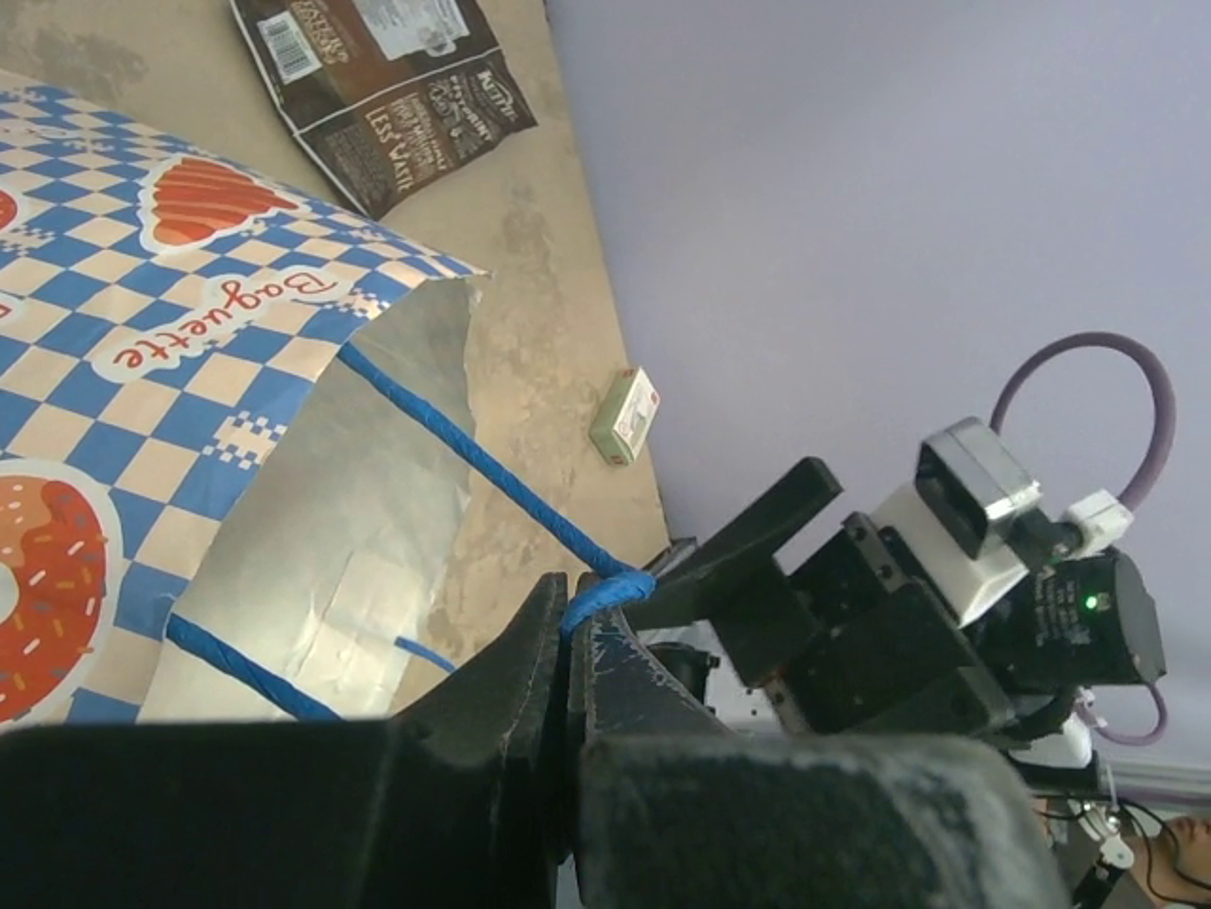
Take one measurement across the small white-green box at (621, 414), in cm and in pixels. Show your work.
Actual span ≈ 6.0 cm
Edge pixels: (601, 404), (647, 427)
Apparent span = sqrt((647 - 601)^2 + (427 - 404)^2) = 51 px
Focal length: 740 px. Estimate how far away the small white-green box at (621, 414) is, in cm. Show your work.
Depth = focal length * actual span / apparent span = 740 * 6.0 / 51 = 87.1 cm
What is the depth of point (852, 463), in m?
0.860
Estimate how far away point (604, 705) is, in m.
0.080
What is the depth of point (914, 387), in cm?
80.0
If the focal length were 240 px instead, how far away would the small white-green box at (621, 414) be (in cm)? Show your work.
Depth = focal length * actual span / apparent span = 240 * 6.0 / 51 = 28.2 cm
